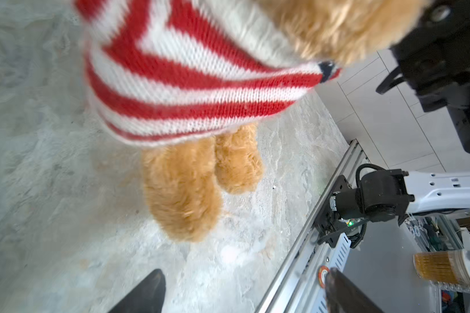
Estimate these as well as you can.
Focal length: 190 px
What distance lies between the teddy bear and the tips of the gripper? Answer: Roughly 0.093 m
